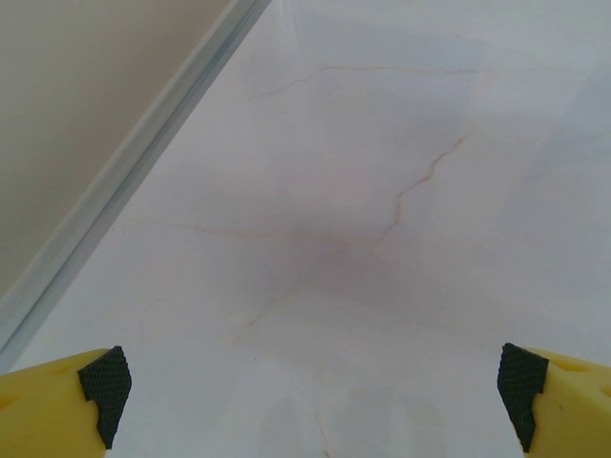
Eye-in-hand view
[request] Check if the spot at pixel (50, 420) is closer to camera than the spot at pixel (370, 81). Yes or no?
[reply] Yes.
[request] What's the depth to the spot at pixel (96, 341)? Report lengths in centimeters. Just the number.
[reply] 22.8
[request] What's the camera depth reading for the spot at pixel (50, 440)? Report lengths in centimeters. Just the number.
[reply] 6.9
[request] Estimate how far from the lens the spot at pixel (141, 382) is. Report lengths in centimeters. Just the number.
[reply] 21.3
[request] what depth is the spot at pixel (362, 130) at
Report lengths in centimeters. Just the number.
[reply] 27.2
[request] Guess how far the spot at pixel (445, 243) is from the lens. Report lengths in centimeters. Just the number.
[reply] 22.6
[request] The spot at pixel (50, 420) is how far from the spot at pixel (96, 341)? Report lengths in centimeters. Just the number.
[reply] 18.2
